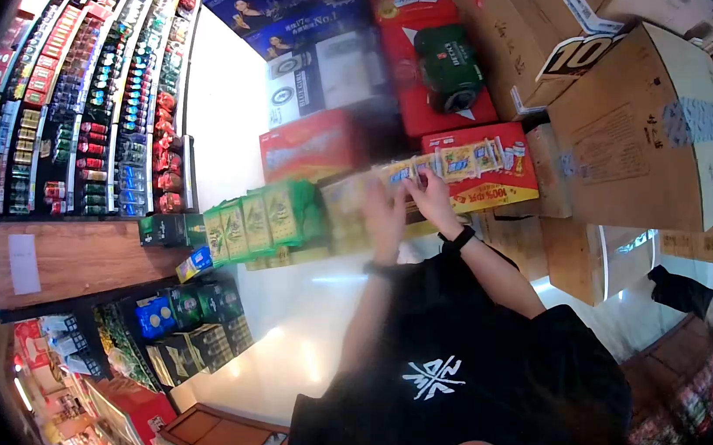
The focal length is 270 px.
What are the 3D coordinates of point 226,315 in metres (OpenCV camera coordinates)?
(-0.845, 0.601, 1.513)

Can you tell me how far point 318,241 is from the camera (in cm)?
70.4

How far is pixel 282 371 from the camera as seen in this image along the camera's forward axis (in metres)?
2.01

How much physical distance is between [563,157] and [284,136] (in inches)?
29.50

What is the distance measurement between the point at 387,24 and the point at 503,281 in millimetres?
898

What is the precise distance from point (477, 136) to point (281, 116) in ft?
1.88

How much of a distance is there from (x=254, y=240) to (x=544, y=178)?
69.4 centimetres

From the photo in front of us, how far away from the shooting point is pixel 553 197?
0.53 metres

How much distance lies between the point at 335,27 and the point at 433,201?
0.64 meters

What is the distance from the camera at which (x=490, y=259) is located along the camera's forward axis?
425 mm

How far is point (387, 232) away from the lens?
48.9 centimetres

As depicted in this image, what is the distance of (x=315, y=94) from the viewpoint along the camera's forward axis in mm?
739

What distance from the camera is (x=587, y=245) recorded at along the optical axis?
0.52m

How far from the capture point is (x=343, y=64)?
0.69 m

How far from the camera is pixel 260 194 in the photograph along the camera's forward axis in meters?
0.55

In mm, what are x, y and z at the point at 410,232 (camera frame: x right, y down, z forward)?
(272, 50, 1335)

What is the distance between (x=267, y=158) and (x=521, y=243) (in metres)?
0.92

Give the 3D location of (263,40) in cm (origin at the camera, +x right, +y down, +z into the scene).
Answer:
(-30.5, -57.7, 67.3)
